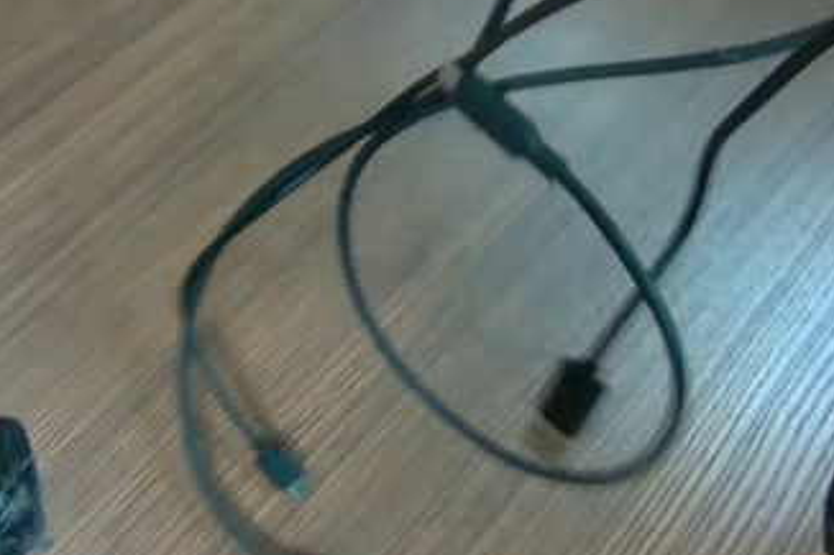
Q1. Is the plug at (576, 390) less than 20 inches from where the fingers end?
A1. Yes.

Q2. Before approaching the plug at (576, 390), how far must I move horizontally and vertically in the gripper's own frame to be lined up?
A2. Right by 2.3 inches and down by 6.7 inches.

